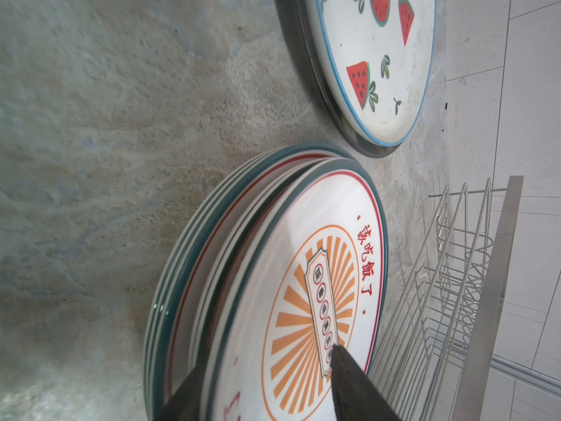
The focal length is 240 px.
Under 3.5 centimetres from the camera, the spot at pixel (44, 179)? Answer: No.
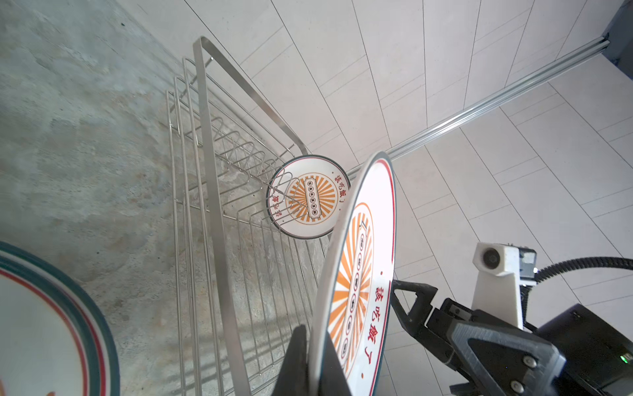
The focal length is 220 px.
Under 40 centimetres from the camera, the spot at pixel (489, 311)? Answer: Yes.
